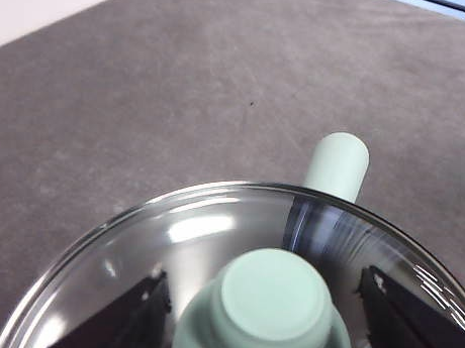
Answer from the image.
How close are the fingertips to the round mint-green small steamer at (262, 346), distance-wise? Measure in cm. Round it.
2 centimeters
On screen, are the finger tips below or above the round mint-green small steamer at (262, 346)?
above
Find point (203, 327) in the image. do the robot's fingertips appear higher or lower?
higher
